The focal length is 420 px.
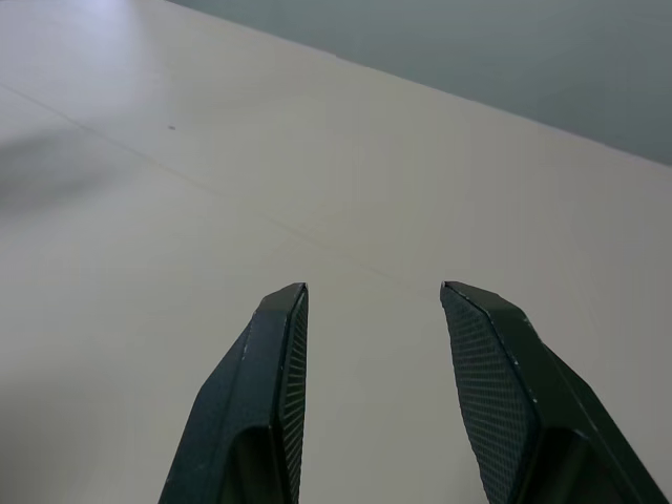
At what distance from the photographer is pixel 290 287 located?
0.094 m

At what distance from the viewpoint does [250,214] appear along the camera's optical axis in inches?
13.62

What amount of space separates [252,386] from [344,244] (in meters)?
0.269

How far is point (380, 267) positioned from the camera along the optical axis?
31.2 centimetres

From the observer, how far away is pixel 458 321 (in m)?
0.089

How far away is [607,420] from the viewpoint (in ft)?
0.199

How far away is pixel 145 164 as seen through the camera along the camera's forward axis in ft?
1.271

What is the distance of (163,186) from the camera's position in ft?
1.190

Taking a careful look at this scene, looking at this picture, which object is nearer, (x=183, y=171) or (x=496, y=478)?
(x=496, y=478)

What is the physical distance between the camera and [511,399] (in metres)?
0.064

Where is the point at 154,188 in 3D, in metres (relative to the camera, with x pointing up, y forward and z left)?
(0.056, 0.360, 0.154)

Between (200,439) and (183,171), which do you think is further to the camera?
(183,171)

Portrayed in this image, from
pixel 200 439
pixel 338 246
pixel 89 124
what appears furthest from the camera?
pixel 89 124

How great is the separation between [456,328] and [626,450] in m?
0.038

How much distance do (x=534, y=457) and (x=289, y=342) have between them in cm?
4.1

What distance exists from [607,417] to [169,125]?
474 millimetres

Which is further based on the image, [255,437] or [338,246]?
[338,246]

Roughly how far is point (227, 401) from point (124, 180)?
35.6 centimetres

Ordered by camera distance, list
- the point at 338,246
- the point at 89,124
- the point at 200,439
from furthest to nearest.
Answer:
1. the point at 89,124
2. the point at 338,246
3. the point at 200,439

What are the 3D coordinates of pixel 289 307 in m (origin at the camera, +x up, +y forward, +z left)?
(-0.010, 0.079, 0.008)

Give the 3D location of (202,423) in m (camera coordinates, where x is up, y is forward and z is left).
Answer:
(-0.025, 0.061, 0.019)

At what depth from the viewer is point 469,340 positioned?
0.082 m
